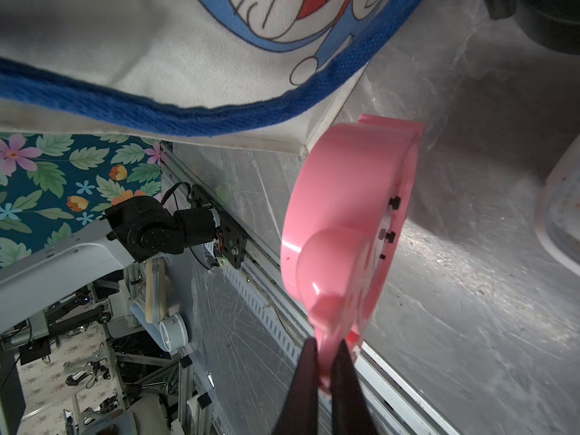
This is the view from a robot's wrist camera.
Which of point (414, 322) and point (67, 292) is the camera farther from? Point (67, 292).
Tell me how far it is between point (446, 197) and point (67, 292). Approx. 0.478 m.
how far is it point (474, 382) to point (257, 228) Approx. 0.309 m.
